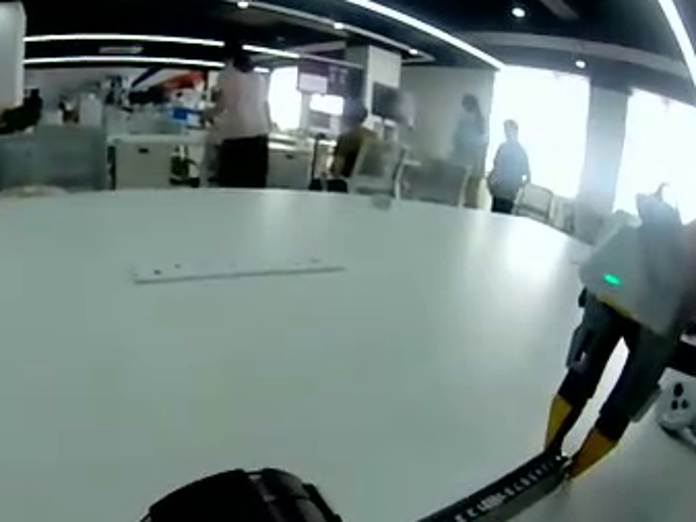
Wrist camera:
distance from camera to point (157, 108) (m) = 4.9
point (149, 89) depth from viewpoint (m) = 5.1
point (540, 151) observed depth (m) = 5.2
point (358, 139) depth (from camera) (m) = 3.2
more distant of point (108, 91) / point (205, 170) = point (108, 91)
d(point (157, 108), point (108, 91)) (m) = 0.9
